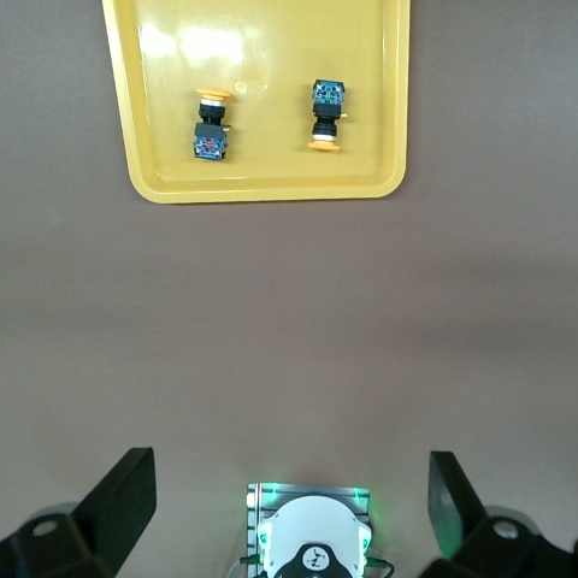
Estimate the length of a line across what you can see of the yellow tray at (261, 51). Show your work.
Real size: about 33.5 cm
Opposite edges: (118, 101), (406, 101)
Size in the image = 406 - 118 = 288 px
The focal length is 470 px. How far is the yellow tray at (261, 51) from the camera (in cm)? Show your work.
Distance = focal length * real size / size in the image = 470 * 33.5 / 288 = 54.7 cm
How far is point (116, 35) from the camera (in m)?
0.517
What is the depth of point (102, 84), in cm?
55.4
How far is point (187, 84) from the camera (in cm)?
55.4
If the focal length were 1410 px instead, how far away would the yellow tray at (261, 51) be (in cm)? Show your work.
Distance = focal length * real size / size in the image = 1410 * 33.5 / 288 = 164.0 cm
